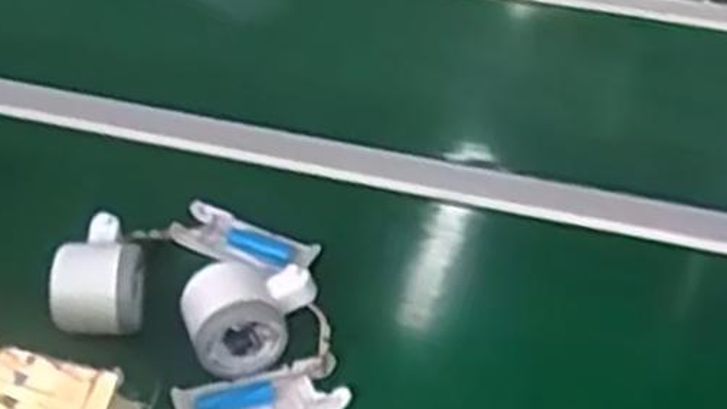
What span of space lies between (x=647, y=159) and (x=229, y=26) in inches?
19.86

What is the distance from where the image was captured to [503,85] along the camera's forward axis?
1.329 meters

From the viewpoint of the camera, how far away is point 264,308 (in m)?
0.720

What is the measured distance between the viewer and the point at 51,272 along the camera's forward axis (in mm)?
723

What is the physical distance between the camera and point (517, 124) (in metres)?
1.344

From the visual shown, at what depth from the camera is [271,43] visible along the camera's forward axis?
4.373ft

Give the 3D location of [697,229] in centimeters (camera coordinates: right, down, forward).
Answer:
(25.9, 1.9, 90.5)

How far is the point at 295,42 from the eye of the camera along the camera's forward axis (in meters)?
1.335

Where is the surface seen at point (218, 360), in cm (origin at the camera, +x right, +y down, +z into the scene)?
(-9.2, 9.9, 71.4)

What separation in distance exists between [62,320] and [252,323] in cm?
12.7

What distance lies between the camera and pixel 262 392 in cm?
70.4

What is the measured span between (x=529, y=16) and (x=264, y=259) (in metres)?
0.552

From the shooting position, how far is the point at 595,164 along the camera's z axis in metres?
1.313

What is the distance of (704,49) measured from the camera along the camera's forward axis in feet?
4.036

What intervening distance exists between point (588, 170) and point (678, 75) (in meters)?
0.150

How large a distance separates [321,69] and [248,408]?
725 millimetres

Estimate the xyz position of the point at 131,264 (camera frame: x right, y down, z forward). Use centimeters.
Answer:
(-15.3, 3.9, 73.7)
